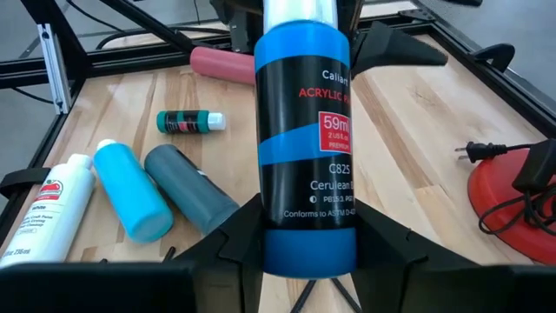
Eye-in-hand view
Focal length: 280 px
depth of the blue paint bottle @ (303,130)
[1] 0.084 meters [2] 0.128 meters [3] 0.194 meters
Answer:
1
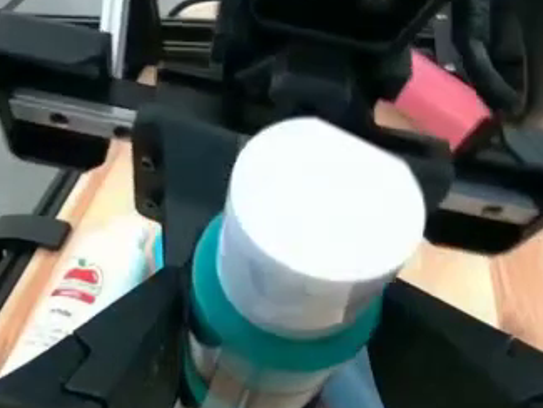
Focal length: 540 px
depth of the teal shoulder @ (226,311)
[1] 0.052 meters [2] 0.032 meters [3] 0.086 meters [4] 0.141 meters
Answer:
3
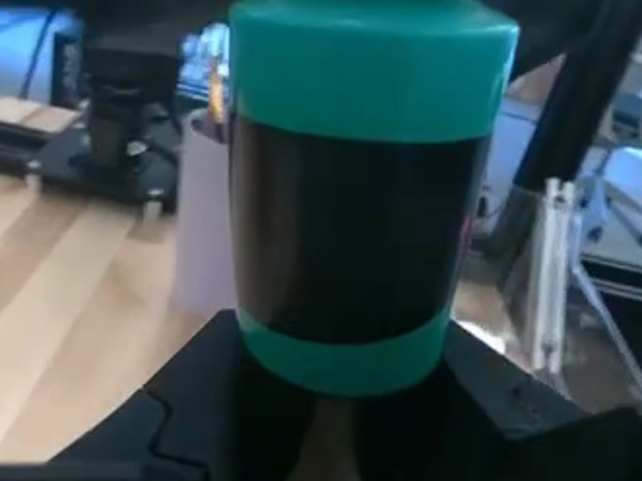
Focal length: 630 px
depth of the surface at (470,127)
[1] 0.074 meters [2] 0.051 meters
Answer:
1
